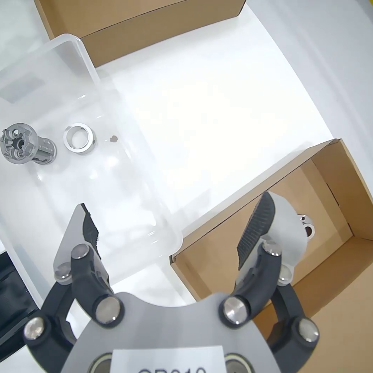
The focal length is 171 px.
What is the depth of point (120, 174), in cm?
29.0
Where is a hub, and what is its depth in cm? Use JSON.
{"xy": [24, 144], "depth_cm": 23.1}
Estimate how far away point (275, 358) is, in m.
0.05
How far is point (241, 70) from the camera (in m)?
0.31
